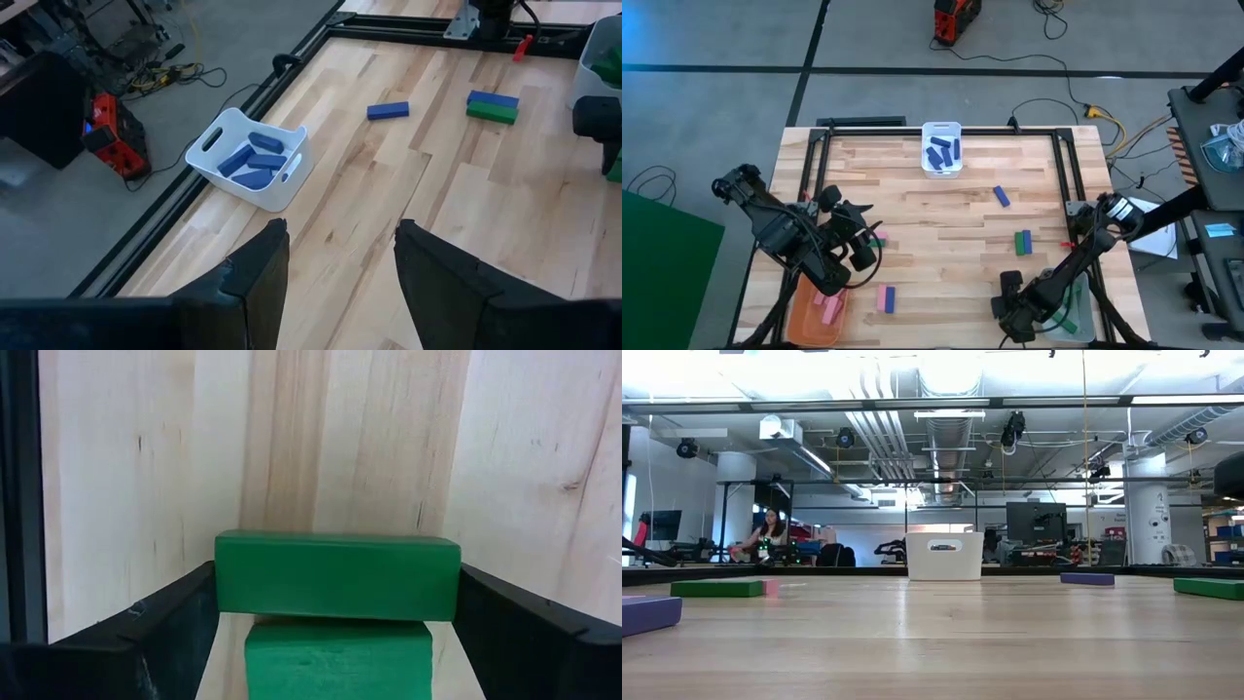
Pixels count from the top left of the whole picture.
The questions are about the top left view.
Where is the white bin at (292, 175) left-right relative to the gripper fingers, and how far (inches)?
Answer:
left by 1.8 in
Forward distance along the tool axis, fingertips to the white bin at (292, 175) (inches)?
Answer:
14.9 in
